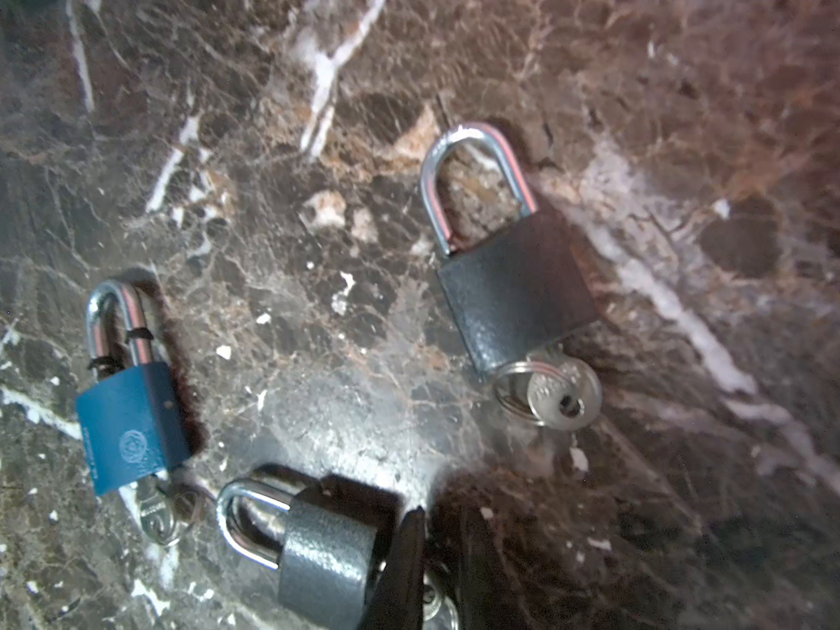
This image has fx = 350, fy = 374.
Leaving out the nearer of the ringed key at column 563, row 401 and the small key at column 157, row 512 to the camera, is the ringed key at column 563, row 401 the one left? no
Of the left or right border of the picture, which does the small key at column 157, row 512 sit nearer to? left
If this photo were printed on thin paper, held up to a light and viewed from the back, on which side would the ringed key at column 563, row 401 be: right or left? left
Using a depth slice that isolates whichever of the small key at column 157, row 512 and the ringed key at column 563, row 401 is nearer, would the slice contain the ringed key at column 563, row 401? yes
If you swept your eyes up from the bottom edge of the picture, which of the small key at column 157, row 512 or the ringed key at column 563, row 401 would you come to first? the small key
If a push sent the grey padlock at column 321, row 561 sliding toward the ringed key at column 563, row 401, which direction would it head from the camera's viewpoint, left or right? right
